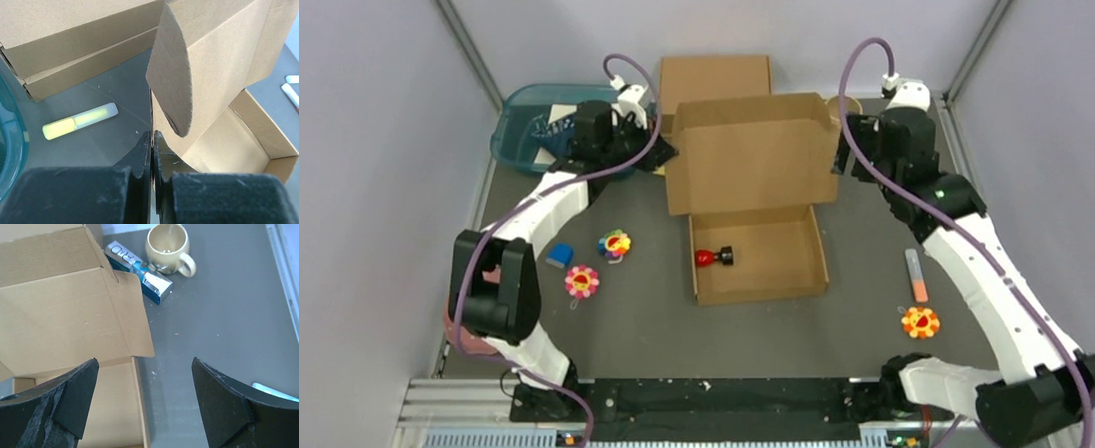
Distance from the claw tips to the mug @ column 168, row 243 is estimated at 37 centimeters.
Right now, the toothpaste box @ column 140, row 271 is 33 centimeters from the gripper tips.
